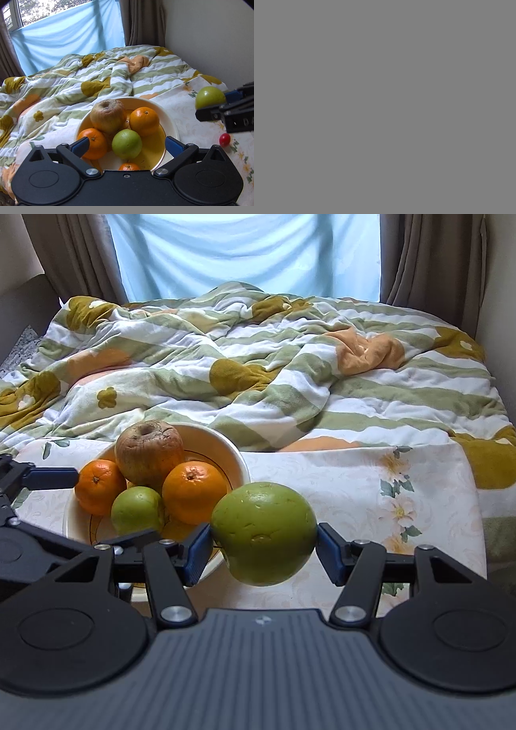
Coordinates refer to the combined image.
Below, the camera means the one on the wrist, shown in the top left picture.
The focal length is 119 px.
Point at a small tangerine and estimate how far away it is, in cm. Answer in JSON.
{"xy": [129, 167], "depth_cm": 16.4}
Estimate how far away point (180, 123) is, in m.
0.248
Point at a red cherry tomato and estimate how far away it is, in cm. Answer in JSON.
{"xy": [225, 140], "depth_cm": 18.4}
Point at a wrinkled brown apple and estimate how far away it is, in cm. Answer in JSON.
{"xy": [108, 116], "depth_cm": 20.0}
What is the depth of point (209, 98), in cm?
12.5
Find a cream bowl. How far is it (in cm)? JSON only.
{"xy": [171, 120], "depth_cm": 21.8}
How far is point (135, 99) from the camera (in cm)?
26.4
